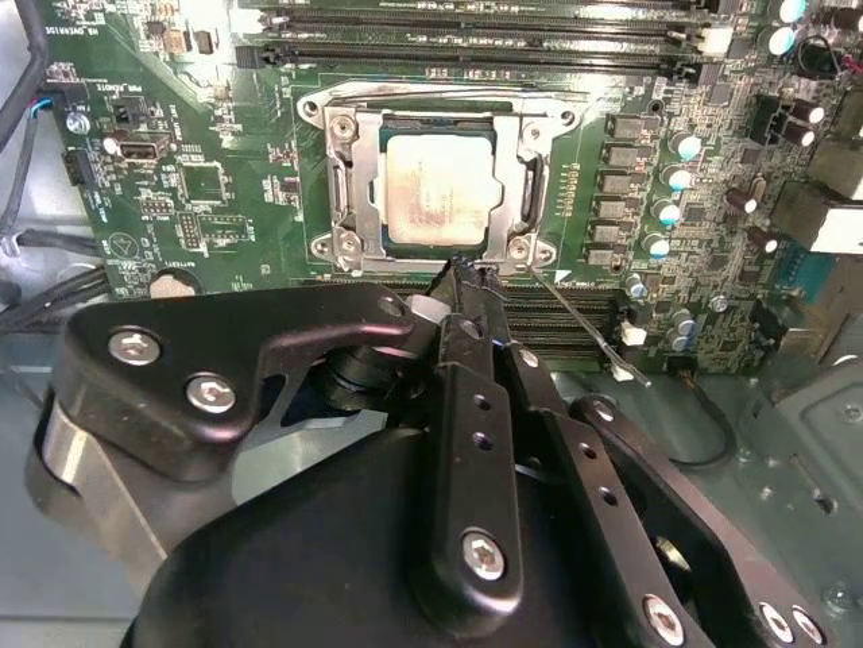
* **object width the cpu at (434, 201):** 0.04 metres
* **sensor-to-cpu at (434, 201) distance:** 0.21 metres
